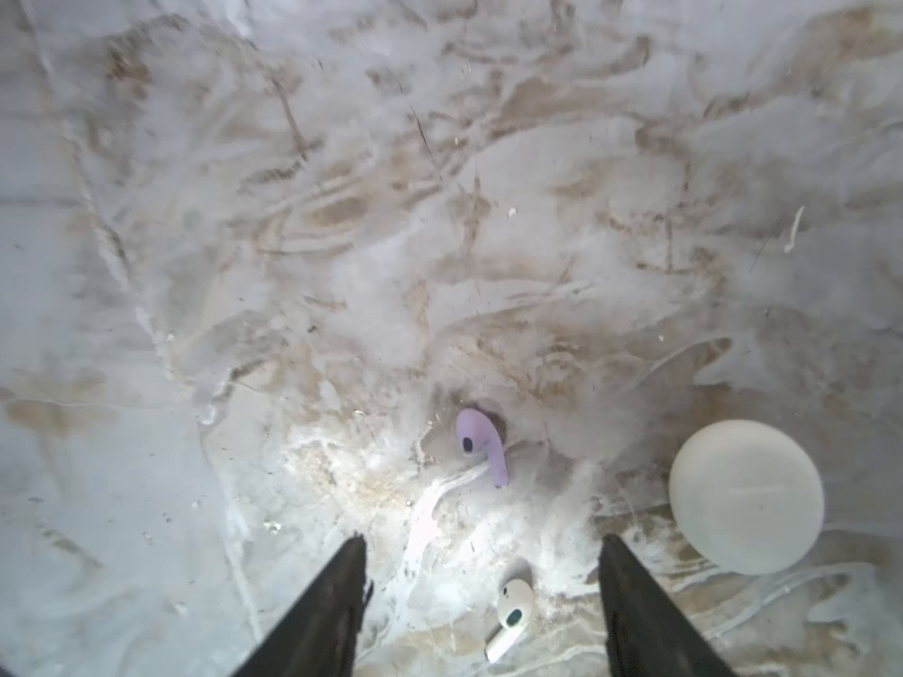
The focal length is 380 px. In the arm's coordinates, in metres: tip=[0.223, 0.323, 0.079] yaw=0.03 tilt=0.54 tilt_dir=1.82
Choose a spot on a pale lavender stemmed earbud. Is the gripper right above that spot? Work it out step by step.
Pale lavender stemmed earbud: at (480, 444)
Spot straight below the gripper: (498, 481)
Offset right in the picture ≈ -0.008 m
Offset up in the picture ≈ 0.013 m
Picture right, in the arm's axes = (cos(yaw), sin(yaw)) = (cos(0.03), sin(0.03)) = (1.000, 0.030)
Picture up, in the arm's axes = (-sin(yaw), cos(yaw)) = (-0.030, 1.000)
Move = offset right × picture right + offset up × picture up = -0.008 × (1.000, 0.030) + 0.013 × (-0.030, 1.000) = (-0.008, 0.013) m
New position = tip + move = (0.223, 0.323) + (-0.008, 0.013) = (0.215, 0.336) m
Length of the move = √((-0.008)² + 0.013²) = 0.015 m
Lined up (within 0.02 m)? 0.015 < 0.02, so yes
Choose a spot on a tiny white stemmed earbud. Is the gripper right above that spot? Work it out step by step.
Tiny white stemmed earbud: at (510, 616)
Spot straight below the gripper: (498, 481)
Offset right in the picture ≈ 0.005 m
Offset up in the picture ≈ -0.041 m
Picture right, in the arm's axes = (cos(yaw), sin(yaw)) = (cos(0.03), sin(0.03)) = (1.000, 0.030)
Picture up, in the arm's axes = (-sin(yaw), cos(yaw)) = (-0.030, 1.000)
Move = offset right × picture right + offset up × picture up = 0.005 × (1.000, 0.030) + (-0.041) × (-0.030, 1.000) = (0.006, -0.041) m
New position = tip + move = (0.223, 0.323) + (0.006, -0.041) = (0.229, 0.282) m
Length of the move = √(0.006² + (-0.041)²) = 0.041 m
Lined up (within 0.02 m)? 0.041 ≥ 0.02, so no
